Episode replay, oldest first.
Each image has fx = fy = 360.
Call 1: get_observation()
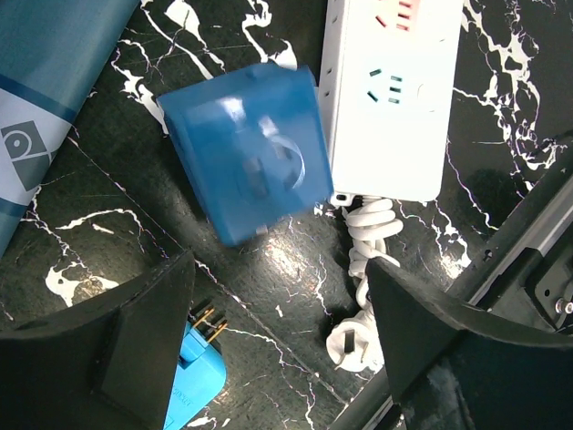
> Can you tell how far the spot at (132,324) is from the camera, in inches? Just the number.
3.4
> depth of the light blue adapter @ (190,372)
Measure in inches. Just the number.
7.7
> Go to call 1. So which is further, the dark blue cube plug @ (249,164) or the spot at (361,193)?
spot at (361,193)
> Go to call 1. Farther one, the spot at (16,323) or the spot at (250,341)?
spot at (250,341)
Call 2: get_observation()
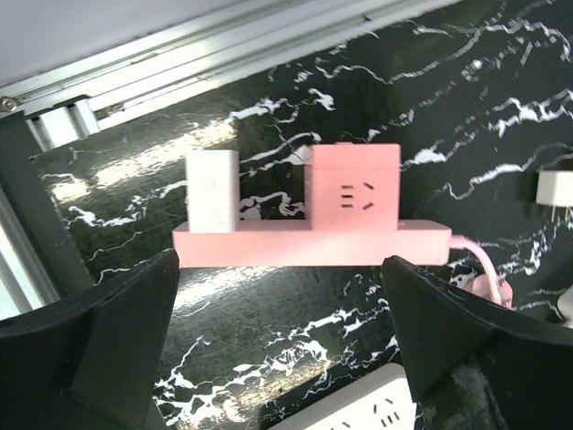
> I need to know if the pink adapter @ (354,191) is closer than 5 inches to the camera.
no
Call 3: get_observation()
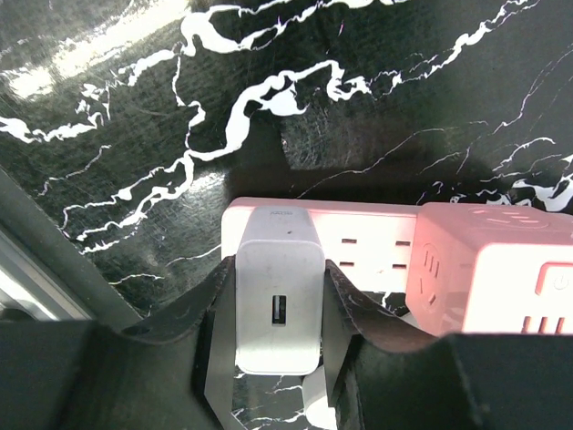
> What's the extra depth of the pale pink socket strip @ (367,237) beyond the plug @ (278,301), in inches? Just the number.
2.3
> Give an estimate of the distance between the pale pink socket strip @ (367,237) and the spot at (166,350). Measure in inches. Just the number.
6.0
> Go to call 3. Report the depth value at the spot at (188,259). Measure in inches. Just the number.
8.5
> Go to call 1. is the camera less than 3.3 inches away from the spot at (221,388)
no
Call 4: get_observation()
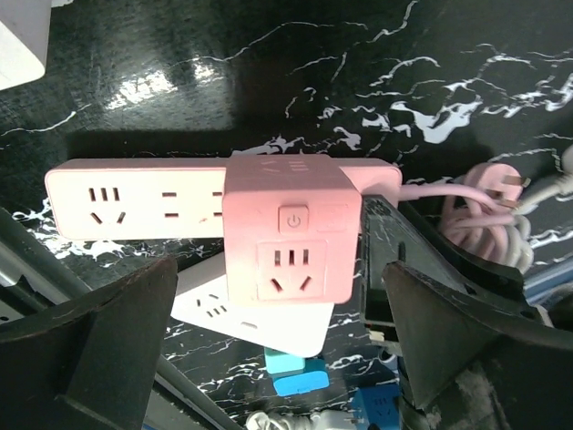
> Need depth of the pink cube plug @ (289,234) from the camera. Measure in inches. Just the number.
5.9
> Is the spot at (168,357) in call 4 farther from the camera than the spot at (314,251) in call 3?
yes
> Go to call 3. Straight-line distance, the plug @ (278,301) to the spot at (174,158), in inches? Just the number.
4.0
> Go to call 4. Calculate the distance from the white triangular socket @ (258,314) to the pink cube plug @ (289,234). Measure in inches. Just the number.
5.8
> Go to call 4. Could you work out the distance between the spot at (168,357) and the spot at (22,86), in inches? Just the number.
11.5
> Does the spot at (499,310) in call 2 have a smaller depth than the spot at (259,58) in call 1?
yes
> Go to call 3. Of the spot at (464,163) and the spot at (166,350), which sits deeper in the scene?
spot at (464,163)
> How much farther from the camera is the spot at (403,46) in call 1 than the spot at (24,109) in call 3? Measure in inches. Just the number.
1.4
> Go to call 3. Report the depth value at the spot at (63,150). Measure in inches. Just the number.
7.0
